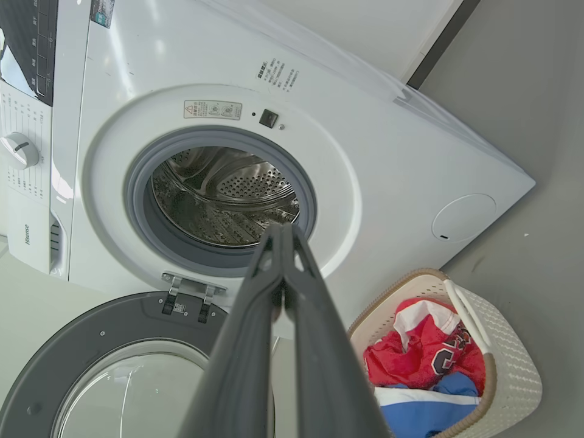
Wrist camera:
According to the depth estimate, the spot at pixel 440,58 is 91 cm from the camera.
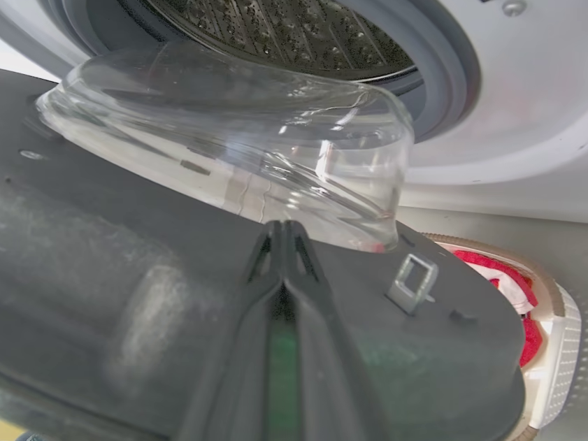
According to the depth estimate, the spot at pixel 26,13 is 25 cm from the camera.
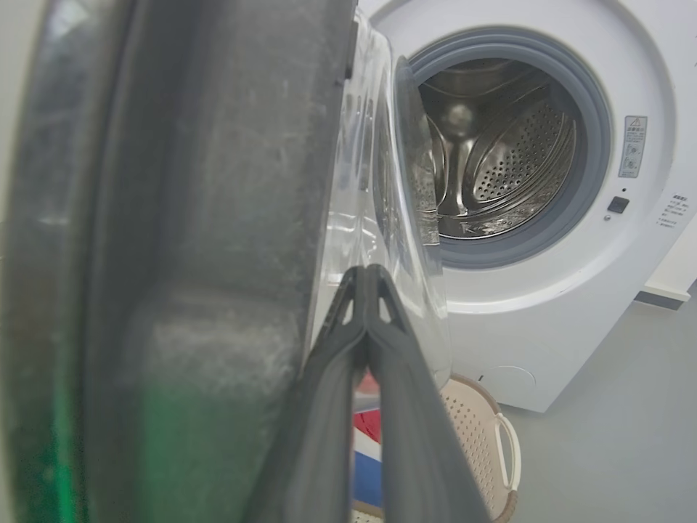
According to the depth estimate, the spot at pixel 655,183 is 43 cm from the camera.
